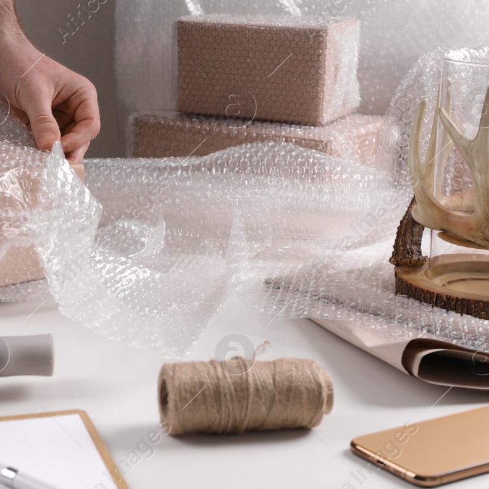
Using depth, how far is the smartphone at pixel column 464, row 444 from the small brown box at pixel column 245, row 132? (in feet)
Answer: 2.0
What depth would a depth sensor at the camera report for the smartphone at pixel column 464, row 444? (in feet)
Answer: 2.7
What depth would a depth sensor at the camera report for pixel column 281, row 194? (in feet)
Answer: 3.9
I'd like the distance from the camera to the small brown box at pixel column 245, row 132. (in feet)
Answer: 4.6
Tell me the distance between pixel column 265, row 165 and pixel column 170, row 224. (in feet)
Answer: 0.4
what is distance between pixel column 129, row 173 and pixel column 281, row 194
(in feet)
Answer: 0.5
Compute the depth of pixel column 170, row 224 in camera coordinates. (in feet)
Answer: 3.9
